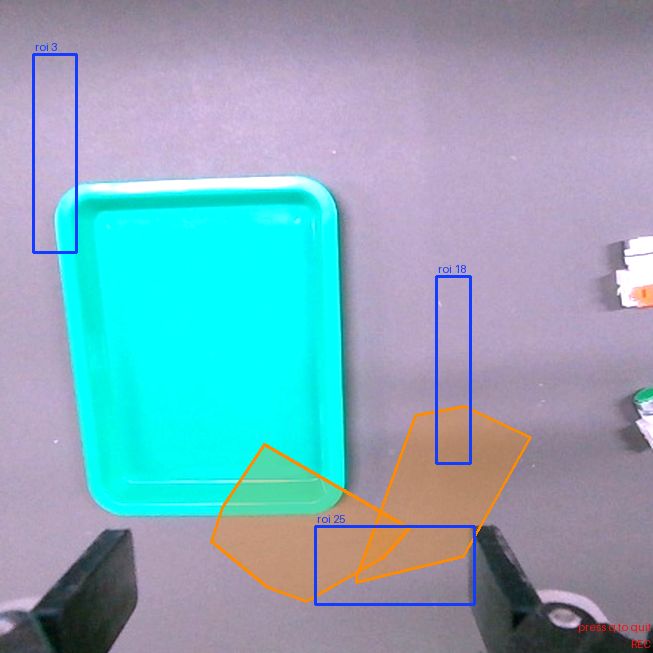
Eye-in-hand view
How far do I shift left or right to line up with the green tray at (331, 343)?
0.2cm right
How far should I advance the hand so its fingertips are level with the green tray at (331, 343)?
~38.3cm
